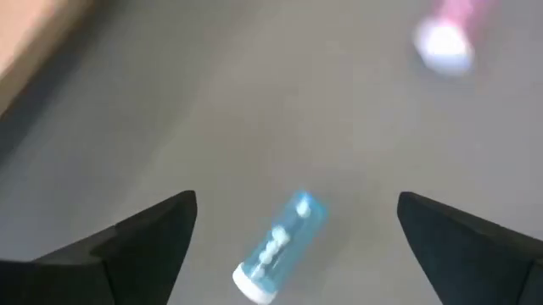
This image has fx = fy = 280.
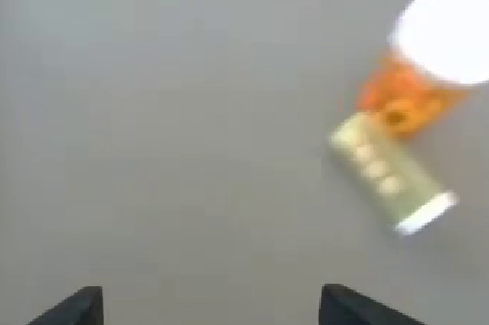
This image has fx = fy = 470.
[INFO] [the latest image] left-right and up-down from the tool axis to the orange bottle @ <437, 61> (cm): 9.5 right; 5.3 up
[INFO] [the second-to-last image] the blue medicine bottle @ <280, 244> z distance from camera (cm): 15.7
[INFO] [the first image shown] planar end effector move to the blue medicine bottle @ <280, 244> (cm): 0.7 left; 4.6 down
